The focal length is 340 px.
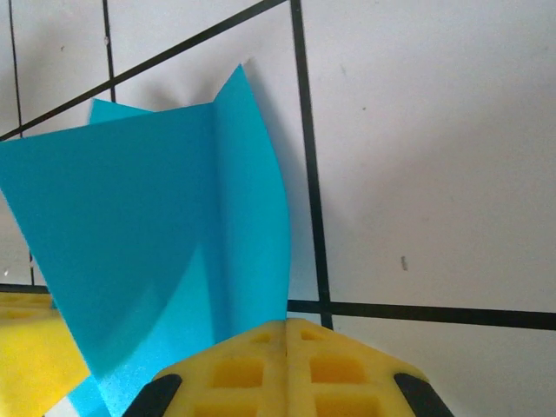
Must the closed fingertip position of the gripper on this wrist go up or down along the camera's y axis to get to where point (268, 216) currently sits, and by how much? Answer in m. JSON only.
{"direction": "up", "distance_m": 0.033}

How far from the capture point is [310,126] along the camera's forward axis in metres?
0.106

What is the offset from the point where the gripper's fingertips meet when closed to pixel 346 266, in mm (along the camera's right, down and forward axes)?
(18, -18, 9)

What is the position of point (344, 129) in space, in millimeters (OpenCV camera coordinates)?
(20, -24, 101)

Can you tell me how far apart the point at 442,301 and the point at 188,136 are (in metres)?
0.090

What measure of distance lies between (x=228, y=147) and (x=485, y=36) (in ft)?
0.256

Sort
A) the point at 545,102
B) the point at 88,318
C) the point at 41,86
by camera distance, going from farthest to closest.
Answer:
the point at 41,86, the point at 88,318, the point at 545,102

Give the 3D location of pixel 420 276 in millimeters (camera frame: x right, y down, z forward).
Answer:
(38, 17, 90)

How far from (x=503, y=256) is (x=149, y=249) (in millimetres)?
95

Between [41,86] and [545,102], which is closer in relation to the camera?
[545,102]

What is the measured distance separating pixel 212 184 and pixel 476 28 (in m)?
0.087

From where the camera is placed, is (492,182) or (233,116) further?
(233,116)

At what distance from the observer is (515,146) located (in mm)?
78

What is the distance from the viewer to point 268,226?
0.110 metres

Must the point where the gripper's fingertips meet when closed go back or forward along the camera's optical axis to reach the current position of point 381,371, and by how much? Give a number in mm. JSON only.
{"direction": "back", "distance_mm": 29}

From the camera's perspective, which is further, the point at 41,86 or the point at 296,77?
the point at 41,86

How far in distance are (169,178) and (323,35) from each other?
0.210 feet

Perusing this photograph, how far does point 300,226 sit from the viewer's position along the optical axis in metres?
0.109

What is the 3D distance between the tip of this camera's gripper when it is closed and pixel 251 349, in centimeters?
2.2

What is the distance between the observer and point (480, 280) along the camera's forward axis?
83 millimetres

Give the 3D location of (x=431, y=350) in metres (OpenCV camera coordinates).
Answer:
(0.040, 0.036, 0.090)

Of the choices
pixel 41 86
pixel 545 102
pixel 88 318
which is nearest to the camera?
pixel 545 102

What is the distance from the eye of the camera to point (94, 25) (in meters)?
0.167

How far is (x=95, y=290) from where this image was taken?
96 mm

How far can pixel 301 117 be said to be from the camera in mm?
108

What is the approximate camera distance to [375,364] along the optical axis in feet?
0.218
